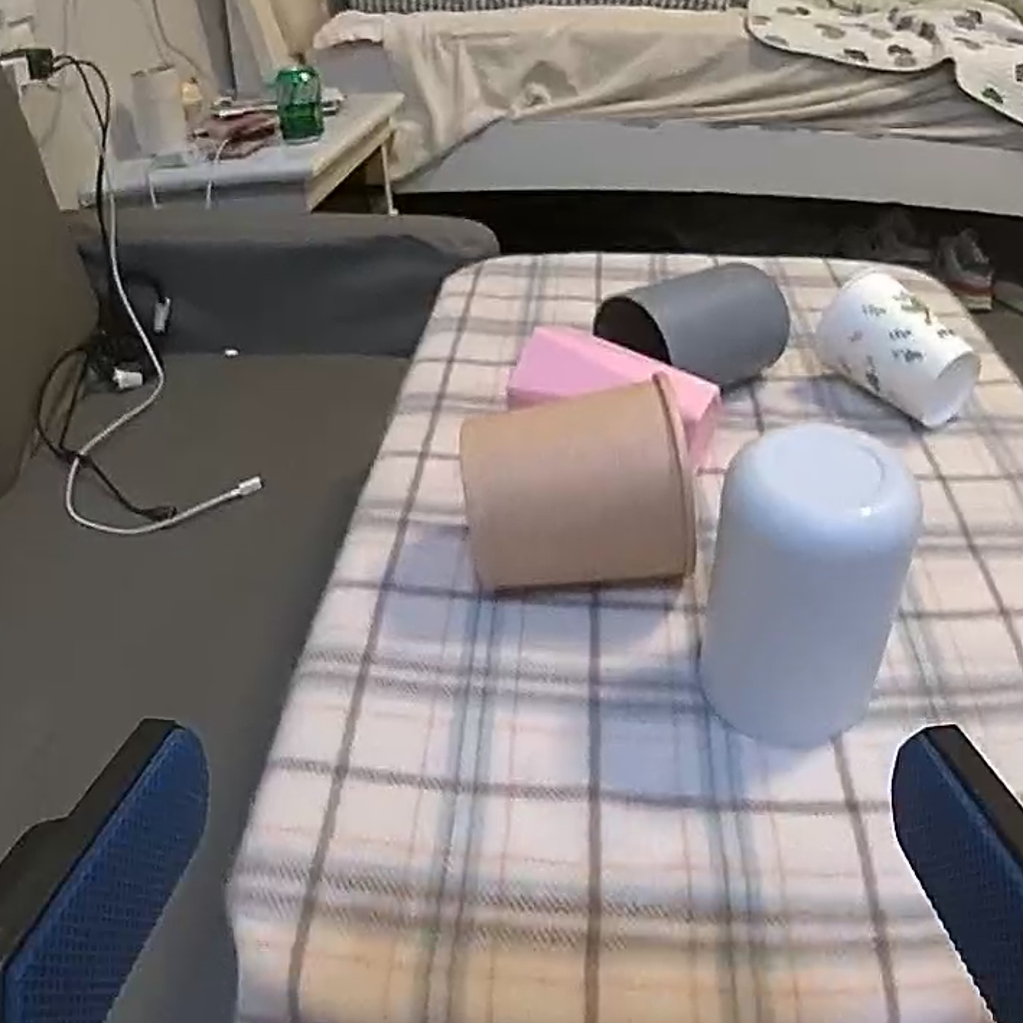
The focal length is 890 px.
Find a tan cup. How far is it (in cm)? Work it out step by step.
Position in the image: (576, 489)
Edge pixels: (466, 500), (690, 475)
Size in pixels = √((690 − 466)² + (500 − 475)²) = 225 px
Actual size ≈ 8.8 cm
Depth = focal length × actual size ÷ size in pixels = 890 × 8.8 ÷ 225 = 34.8 cm
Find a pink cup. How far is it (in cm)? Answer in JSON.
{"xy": [560, 359], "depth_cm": 44.2}
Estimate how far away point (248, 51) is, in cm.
155.2
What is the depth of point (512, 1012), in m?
0.24
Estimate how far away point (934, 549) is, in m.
0.40
